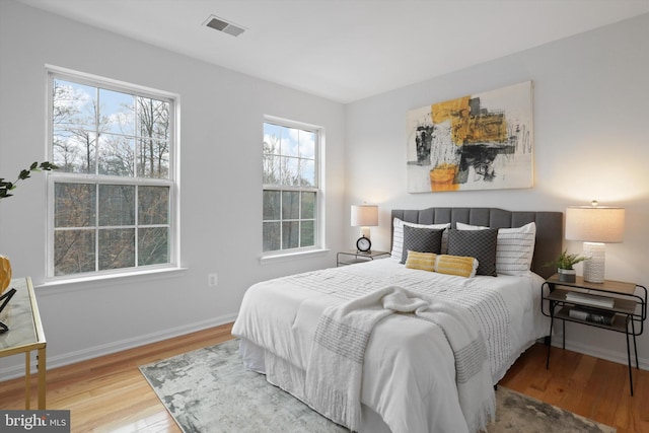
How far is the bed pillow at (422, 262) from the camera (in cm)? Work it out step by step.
Edges: (405, 259), (435, 262)
Real span ≈ 27.6 cm
Span in pixels = √((435 - 405)² + (262 - 259)²) = 30 px
Focal length ≈ 330 px
Distance from the camera = focal length · real span / span in pixels = 330 · 27.6 / 30 = 303.6 cm
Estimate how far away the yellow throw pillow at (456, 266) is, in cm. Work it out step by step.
Edges: (434, 262), (477, 268)
Real span ≈ 36.4 cm
Span in pixels = √((477 - 434)² + (268 - 262)²) = 43 px
Distance from the camera = focal length · real span / span in pixels = 330 · 36.4 / 43 = 279.3 cm
